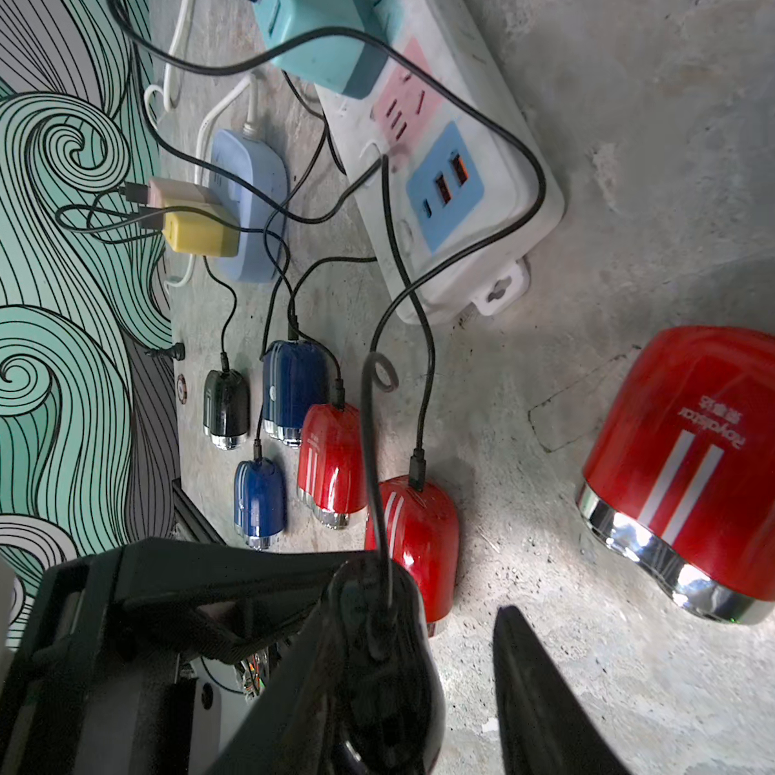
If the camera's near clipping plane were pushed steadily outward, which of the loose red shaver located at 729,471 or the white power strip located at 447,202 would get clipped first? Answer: The loose red shaver
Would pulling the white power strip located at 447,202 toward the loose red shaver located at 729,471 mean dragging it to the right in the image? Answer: Yes
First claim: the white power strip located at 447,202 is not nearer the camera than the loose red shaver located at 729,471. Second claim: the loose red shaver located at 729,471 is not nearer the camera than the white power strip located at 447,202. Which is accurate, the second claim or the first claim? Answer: The first claim
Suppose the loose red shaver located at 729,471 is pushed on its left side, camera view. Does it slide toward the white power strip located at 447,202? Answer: No
